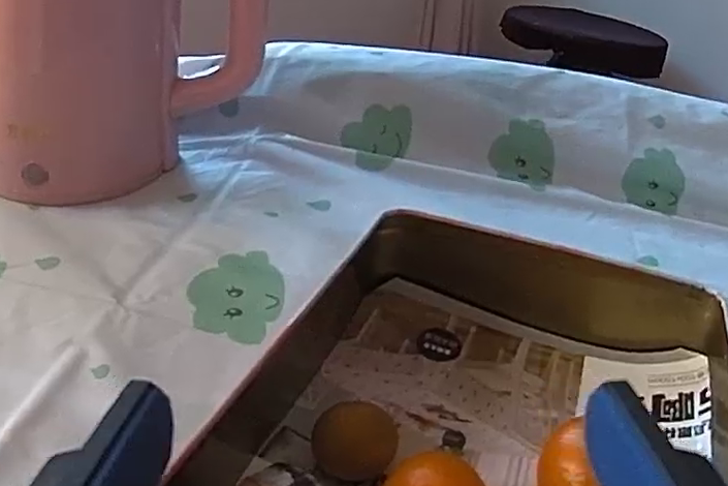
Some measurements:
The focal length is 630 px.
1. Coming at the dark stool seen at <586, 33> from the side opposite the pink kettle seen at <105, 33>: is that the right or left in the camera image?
Right.
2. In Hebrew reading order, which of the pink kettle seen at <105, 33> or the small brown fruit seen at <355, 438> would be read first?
The small brown fruit.
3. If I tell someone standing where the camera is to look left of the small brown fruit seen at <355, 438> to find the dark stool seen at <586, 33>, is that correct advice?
No.
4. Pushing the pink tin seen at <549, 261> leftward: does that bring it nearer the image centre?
Yes.
